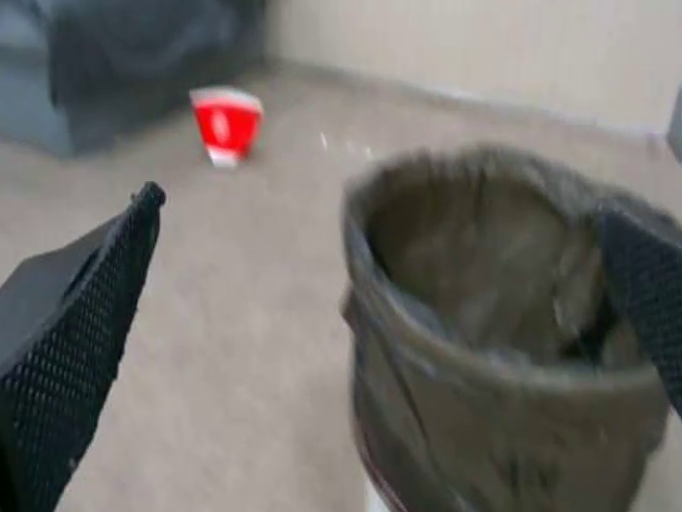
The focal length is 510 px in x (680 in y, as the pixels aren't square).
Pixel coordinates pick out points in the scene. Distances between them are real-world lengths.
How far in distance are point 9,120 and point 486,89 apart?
1.183 meters

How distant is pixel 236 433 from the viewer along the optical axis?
56.1cm

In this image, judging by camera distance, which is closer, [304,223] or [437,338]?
[437,338]

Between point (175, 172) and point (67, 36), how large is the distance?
0.878ft

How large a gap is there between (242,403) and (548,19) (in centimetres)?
113.7

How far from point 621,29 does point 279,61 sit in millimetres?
974

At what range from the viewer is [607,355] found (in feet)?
1.399

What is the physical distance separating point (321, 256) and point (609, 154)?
2.592 ft

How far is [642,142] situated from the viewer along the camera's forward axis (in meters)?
1.277

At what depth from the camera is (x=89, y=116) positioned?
1.038m

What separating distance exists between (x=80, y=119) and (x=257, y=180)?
370 mm

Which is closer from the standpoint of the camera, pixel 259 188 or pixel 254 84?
pixel 259 188

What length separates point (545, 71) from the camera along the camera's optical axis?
1358 mm

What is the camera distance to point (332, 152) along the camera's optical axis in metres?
1.147

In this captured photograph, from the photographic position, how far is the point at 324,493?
51.0 centimetres

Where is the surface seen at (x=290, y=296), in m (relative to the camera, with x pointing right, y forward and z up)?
(-0.075, 0.765, -0.045)

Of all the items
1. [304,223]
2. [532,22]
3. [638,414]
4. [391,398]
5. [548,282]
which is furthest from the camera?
[532,22]

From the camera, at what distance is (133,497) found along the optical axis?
0.494 meters

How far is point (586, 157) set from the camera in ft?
3.913

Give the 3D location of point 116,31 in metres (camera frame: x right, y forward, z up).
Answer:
(-0.458, 1.023, 0.343)

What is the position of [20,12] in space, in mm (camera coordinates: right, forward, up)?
(-596, 927, 340)

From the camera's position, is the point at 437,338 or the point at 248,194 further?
the point at 248,194

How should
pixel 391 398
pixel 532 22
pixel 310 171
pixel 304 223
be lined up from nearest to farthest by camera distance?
pixel 391 398 → pixel 304 223 → pixel 310 171 → pixel 532 22
